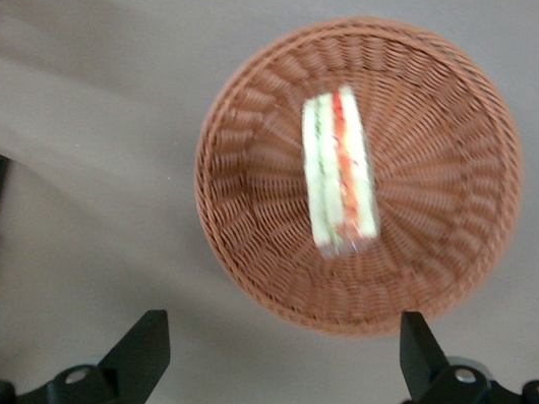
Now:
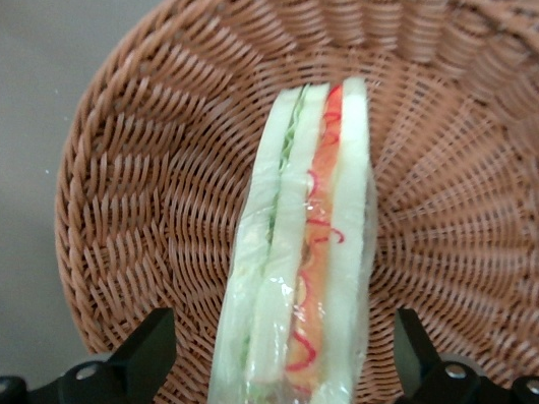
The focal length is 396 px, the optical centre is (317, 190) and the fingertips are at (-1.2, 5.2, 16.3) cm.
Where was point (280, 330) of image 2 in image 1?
[338, 204]
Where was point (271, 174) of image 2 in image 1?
[313, 142]
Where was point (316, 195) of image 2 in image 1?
[339, 147]
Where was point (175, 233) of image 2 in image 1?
[256, 196]
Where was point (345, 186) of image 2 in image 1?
[352, 140]
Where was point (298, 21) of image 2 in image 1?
[309, 63]
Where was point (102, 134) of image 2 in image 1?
[215, 144]
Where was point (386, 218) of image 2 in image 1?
[377, 158]
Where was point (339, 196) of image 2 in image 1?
[350, 145]
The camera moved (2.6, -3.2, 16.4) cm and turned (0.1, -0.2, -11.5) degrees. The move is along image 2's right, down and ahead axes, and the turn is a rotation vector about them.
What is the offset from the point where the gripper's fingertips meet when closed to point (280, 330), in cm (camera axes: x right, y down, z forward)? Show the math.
In image 1: (338, 204)
Lens distortion: small
With the camera's turn undone = (338, 204) rotated by (-0.1, 0.2, 11.5) degrees = (336, 209)
Shift in y = 209 − 330 = -121 px
Pixels from centre = 209 − 190 = 19 px
Depth = (focal length × move down − pixels from centre × move ahead) ÷ shift = (396 × (-3.2) − 19 × 16.4) ÷ (-121) = (-1267.2 − 311.6) ÷ (-121) = -1578.8 ÷ (-121) = 13.0 cm
Right of the camera = (x − centre x) × depth ÷ focal length = (280 − 317) × 13.0 ÷ 396 = -1.2 cm
Down from the camera = (y − centre y) × depth ÷ focal length = (330 − 190) × 13.0 ÷ 396 = 4.6 cm
From the fingertips = (right, down, depth) − fingertips = (-1.2, 4.6, 13.0) − (-1.2, 5.2, 16.3) = (0.0, -0.6, -3.3) cm
Is that point where the fingertips would close? maybe
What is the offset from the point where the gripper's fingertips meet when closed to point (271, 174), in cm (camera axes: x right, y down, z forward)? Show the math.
In image 1: (313, 142)
Lens distortion: small
With the camera's turn undone = (313, 142) rotated by (-0.1, 0.2, 11.5) degrees = (324, 143)
Shift in x = 324 − 271 = 53 px
Pixels from centre = 324 − 317 = 7 px
Depth = (focal length × move right − pixels from centre × move ahead) ÷ shift = (396 × 2.6 − 7 × 16.4) ÷ 53 = (1029.6 − 114.8) ÷ 53 = 914.8 ÷ 53 = 17.3 cm
Right of the camera = (x − centre x) × depth ÷ focal length = (271 − 317) × 17.3 ÷ 396 = -2.0 cm
Down from the camera = (y − centre y) × depth ÷ focal length = (174 − 190) × 17.3 ÷ 396 = -0.7 cm
From the fingertips = (right, down, depth) − fingertips = (-2.0, -0.7, 17.3) − (-1.2, 5.2, 16.3) = (-0.8, -5.9, 1.0) cm
Is that point where the fingertips would close? no
